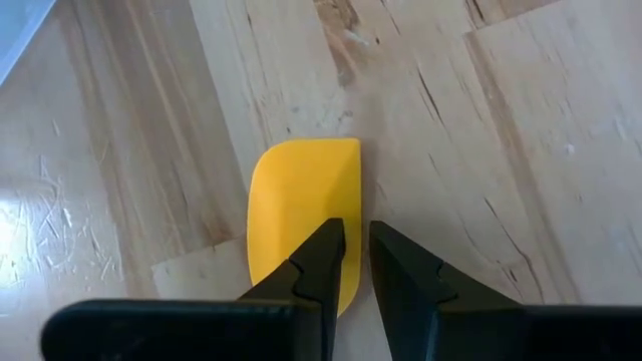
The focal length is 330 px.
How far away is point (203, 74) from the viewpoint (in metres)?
0.118

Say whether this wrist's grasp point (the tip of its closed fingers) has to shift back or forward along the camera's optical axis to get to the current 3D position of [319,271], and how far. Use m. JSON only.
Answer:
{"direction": "back", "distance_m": 0.040}

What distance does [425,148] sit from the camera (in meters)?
0.107

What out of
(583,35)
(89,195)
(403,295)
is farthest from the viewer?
(89,195)

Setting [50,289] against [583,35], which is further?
[50,289]

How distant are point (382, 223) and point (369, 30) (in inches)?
2.54

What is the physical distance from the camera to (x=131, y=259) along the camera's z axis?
0.412 ft

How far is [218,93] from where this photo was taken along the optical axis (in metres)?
0.118

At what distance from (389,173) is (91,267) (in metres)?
0.122

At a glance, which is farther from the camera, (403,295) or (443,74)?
(443,74)

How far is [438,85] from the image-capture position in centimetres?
10.6

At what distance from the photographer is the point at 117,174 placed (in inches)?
4.93

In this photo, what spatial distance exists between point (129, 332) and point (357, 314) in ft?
0.282

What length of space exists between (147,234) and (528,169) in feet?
0.447

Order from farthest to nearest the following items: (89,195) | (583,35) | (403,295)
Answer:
(89,195)
(583,35)
(403,295)

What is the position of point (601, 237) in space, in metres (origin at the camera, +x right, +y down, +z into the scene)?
(0.086, 0.017, 0.100)

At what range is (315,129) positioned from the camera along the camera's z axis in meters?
0.113

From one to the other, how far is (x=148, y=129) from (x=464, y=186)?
0.116 m

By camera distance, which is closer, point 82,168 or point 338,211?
point 338,211

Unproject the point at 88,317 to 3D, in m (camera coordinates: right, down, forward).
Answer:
(-0.026, 0.015, 0.035)

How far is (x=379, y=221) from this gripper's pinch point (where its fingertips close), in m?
0.012

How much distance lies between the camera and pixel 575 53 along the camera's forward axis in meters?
0.099

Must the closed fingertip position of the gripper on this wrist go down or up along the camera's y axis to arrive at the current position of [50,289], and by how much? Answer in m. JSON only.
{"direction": "down", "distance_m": 0.024}

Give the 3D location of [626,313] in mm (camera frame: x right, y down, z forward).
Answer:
(32, 14, 34)

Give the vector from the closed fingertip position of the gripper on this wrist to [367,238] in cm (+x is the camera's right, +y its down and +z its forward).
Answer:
(0.4, -0.1, -0.4)

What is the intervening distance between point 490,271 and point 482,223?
0.016 meters

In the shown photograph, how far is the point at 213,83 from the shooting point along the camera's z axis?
11.8cm
